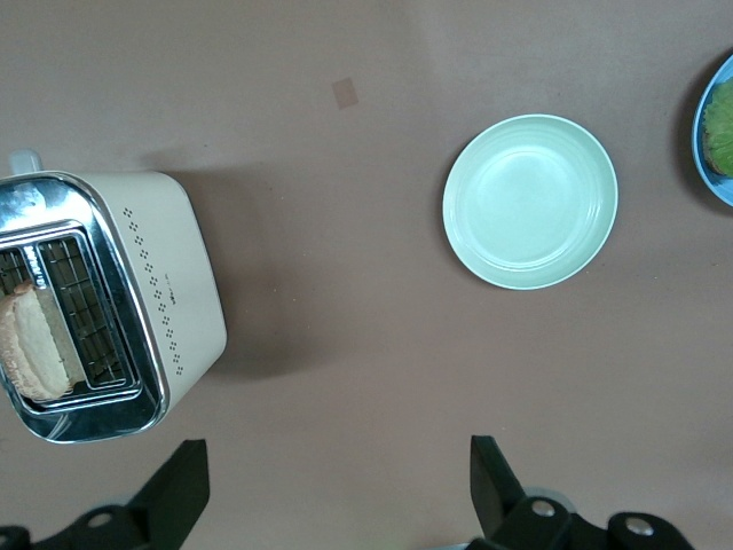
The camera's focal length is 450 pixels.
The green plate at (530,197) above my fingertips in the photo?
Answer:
yes
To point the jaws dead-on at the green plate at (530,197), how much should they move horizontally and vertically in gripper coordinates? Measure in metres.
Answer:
right: 0.199, up: 0.127
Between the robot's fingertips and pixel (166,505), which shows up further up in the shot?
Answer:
the robot's fingertips
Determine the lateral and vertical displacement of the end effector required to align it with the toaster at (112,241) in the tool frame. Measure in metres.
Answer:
left: 0.209, up: 0.076
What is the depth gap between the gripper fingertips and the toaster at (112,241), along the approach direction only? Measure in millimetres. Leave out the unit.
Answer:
219
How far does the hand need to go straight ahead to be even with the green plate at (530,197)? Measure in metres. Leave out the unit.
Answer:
0.369
